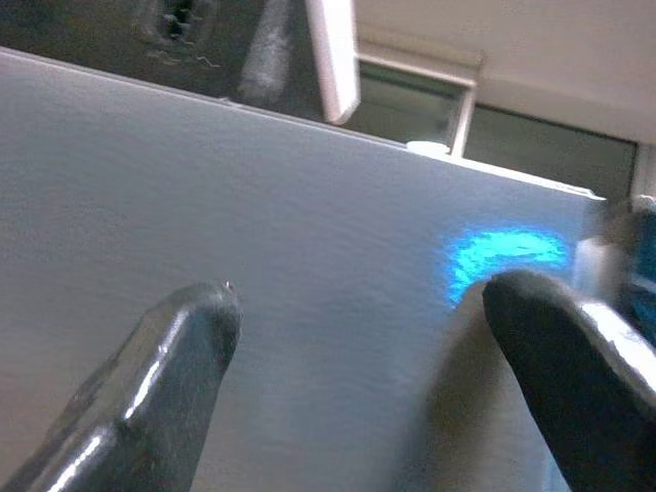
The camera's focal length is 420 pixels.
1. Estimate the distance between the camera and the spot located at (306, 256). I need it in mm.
112
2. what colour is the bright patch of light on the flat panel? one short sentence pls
The bright patch of light is blue.
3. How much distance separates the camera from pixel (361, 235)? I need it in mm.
113
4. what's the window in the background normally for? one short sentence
A window normally lets in light and gives a view through the wall.
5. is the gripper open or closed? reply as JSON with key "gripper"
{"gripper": "open"}
